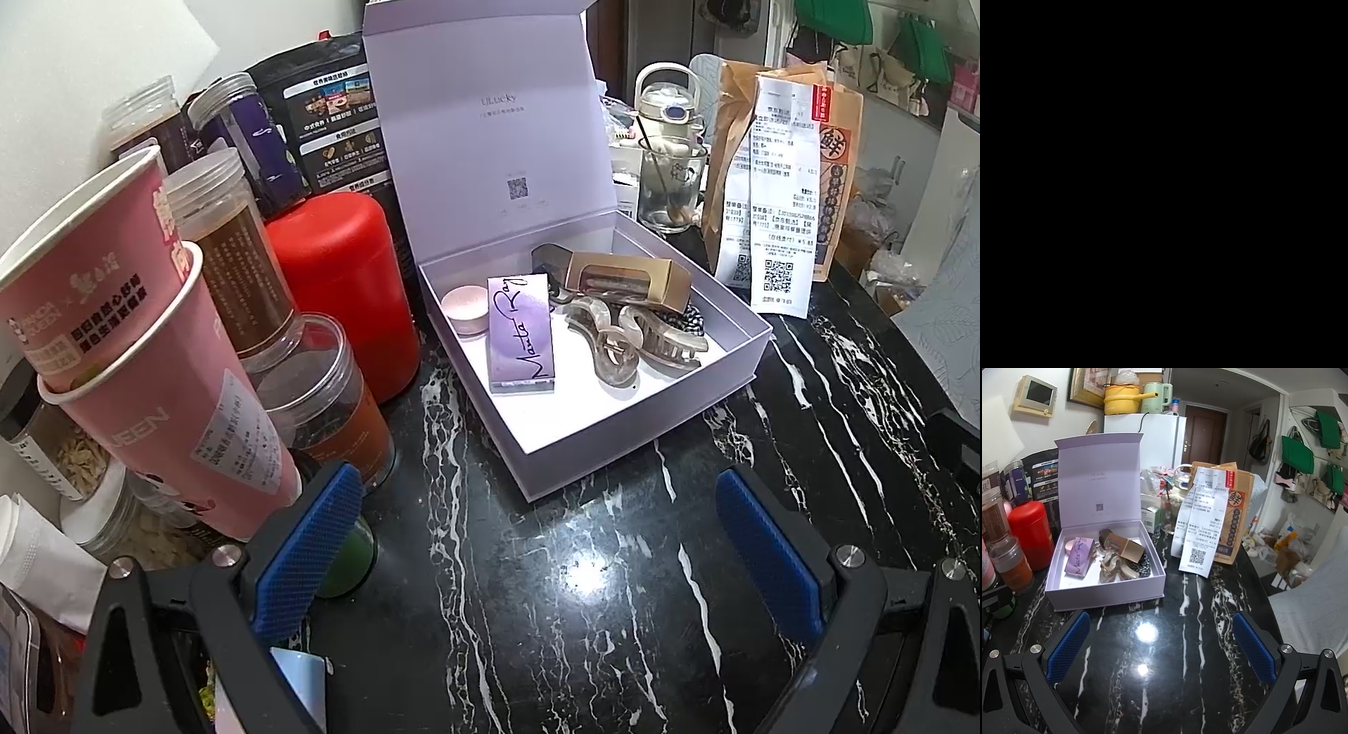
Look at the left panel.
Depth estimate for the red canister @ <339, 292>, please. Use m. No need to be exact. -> 0.26
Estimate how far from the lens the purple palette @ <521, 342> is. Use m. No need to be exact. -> 0.34
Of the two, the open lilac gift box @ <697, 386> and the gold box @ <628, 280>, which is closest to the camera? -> open lilac gift box
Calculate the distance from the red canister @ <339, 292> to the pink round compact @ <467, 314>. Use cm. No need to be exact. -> 14
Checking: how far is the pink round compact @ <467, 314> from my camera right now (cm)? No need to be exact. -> 38
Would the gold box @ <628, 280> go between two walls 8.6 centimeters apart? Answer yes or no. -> Yes
